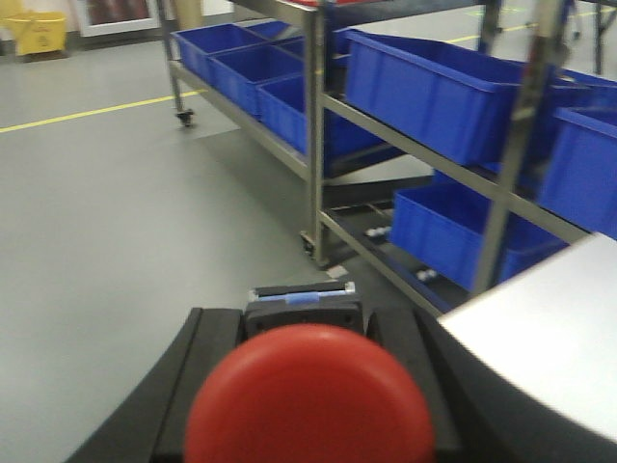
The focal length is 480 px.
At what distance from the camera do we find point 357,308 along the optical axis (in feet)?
0.456

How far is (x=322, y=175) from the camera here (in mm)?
1519

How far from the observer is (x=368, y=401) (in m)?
0.074

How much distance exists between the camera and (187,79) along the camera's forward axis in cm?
242.9

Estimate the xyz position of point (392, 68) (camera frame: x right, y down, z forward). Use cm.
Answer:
(19.7, -33.8, 109.7)

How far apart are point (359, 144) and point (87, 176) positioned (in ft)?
4.632

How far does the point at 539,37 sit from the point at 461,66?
55.5 cm

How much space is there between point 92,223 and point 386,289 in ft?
4.076

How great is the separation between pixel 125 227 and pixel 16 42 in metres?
2.713

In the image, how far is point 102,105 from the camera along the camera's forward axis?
3.085 metres

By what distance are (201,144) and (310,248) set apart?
1.175 metres

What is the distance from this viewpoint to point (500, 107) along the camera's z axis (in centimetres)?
92.9

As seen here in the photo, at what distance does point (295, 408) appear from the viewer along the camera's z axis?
74 mm

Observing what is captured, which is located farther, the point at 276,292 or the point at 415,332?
the point at 276,292

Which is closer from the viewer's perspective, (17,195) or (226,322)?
(226,322)

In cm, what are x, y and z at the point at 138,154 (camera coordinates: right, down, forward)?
(-88.2, -31.9, 252.0)

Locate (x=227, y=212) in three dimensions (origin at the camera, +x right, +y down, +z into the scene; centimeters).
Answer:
(-34.3, -1.3, 206.2)

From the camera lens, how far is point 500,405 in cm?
7.5

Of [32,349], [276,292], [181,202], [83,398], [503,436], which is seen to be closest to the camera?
[503,436]

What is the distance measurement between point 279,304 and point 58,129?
3.045 m

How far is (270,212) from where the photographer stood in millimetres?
2058

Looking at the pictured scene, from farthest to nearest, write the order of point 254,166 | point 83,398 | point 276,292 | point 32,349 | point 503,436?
point 254,166
point 32,349
point 83,398
point 276,292
point 503,436

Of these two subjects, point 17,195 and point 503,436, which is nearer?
point 503,436
